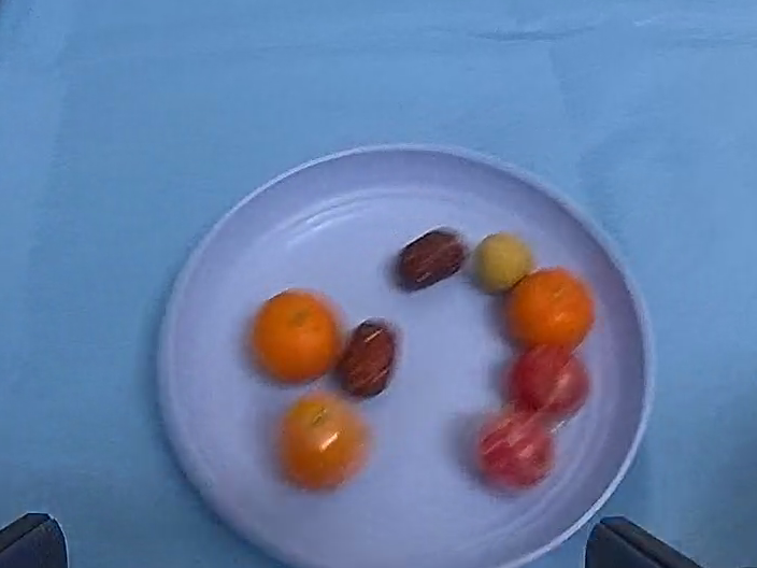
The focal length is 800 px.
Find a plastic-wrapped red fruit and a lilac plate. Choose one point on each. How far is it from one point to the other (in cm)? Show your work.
Plastic-wrapped red fruit: pixel (513, 448), depth ≈ 30.0 cm
Lilac plate: pixel (417, 521), depth ≈ 31.3 cm
Difference across the image ≈ 4.7 cm
Depth difference = 31.3 − 30.0 = 1.3 cm
Straight-line distance = √(difference across the image² + depth difference²) = √(4.7² + 1.3²) = 4.9 cm
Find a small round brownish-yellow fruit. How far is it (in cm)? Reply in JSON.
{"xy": [501, 258], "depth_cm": 34.5}
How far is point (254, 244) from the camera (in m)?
0.36
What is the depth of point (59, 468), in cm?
33.2
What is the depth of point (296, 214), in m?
0.37
